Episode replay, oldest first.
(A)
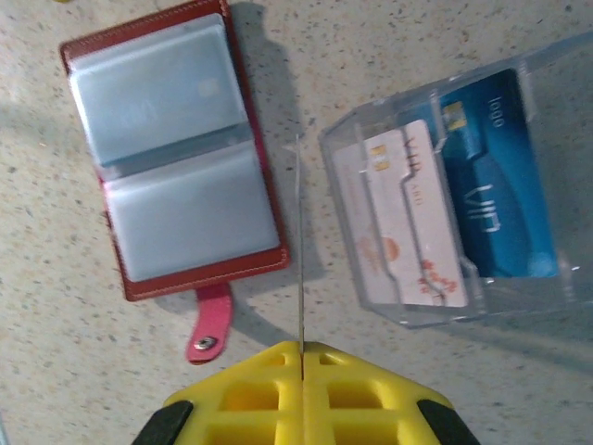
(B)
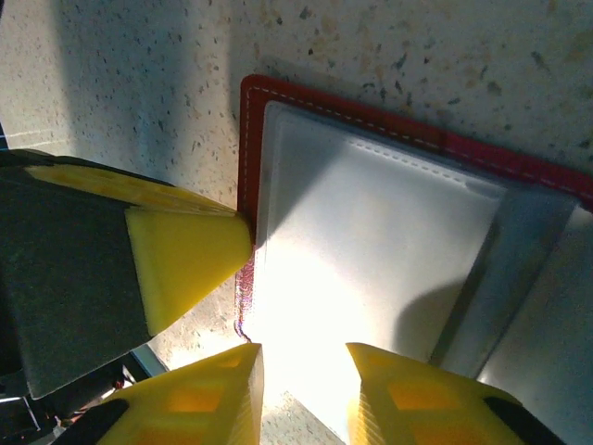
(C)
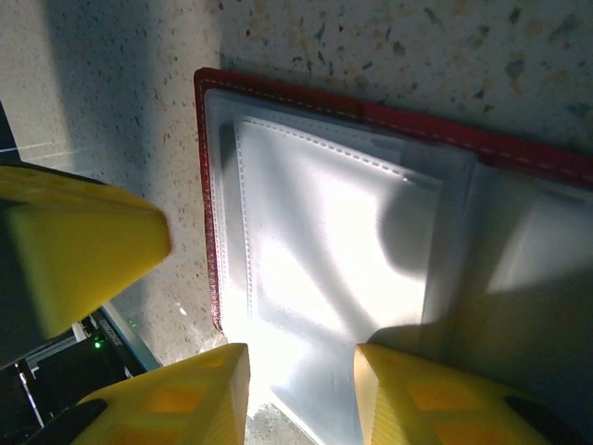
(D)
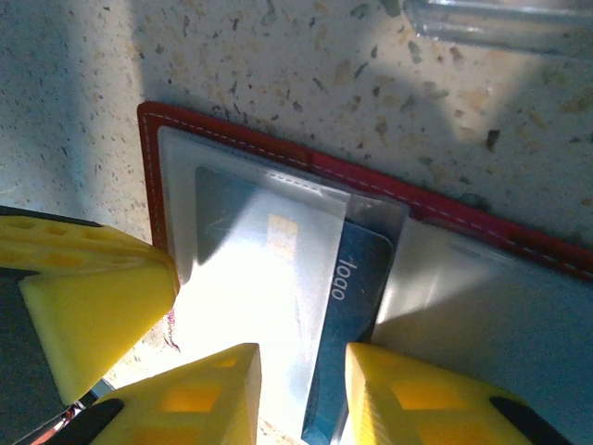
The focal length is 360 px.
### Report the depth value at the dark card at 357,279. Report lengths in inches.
3.2 inches

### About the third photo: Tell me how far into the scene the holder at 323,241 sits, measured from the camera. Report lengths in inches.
3.4 inches

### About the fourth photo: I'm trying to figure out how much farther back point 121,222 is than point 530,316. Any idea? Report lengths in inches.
3.6 inches

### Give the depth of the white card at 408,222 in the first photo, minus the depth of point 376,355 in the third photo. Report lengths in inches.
3.6 inches

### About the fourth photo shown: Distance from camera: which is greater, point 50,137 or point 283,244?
point 50,137

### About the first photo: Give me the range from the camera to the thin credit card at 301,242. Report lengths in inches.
8.3 inches

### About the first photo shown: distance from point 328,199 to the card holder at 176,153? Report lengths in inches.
3.6 inches

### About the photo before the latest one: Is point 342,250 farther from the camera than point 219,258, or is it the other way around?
point 219,258

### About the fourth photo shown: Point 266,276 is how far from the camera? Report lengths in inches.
4.0 inches

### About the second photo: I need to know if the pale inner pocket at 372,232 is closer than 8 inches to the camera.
yes

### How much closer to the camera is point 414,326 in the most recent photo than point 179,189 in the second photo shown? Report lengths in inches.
2.0 inches

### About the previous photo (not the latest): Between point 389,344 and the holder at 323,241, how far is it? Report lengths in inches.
1.1 inches

